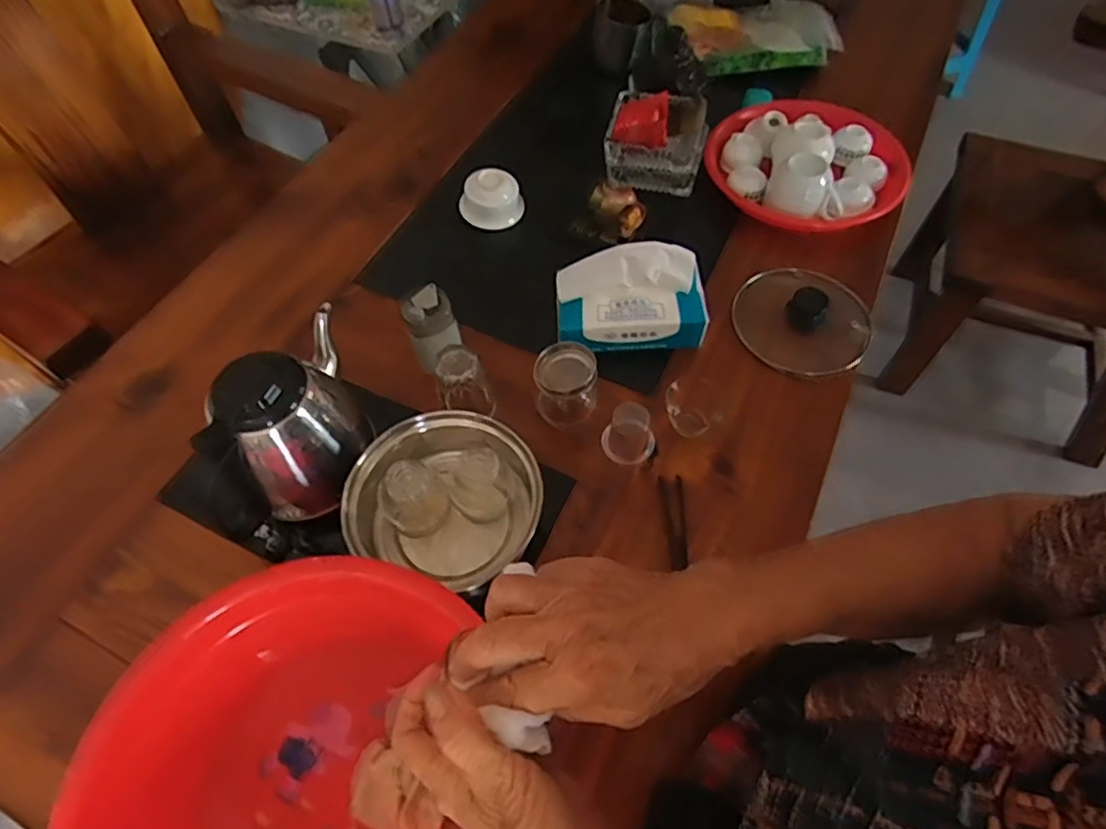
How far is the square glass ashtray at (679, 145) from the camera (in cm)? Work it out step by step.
Opposite edges: (662, 91), (661, 193)
True span ≈ 13.6 cm
Apparent span = √((662 − 661)² + (193 − 91)²) = 102 px
Focal length ≈ 630 px
Depth = focal length × true span ÷ apparent span = 630 × 13.6 ÷ 102 = 84.0 cm
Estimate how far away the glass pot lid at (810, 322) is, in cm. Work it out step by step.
Opposite edges: (731, 324), (872, 325)
True span ≈ 15.4 cm
Apparent span = √((872 − 731)² + (325 − 324)²) = 141 px
Depth = focal length × true span ÷ apparent span = 630 × 15.4 ÷ 141 = 68.8 cm
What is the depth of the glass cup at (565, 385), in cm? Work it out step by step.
Opposite edges: (566, 341), (566, 430)
True span ≈ 9.0 cm
Apparent span = 430 − 341 = 89 px
Depth = focal length × true span ÷ apparent span = 630 × 9.0 ÷ 89 = 63.7 cm
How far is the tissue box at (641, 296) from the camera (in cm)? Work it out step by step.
Opposite edges: (556, 296), (705, 297)
True span ≈ 15.8 cm
Apparent span = √((705 − 556)² + (297 − 296)²) = 149 px
Depth = focal length × true span ÷ apparent span = 630 × 15.8 ÷ 149 = 66.8 cm
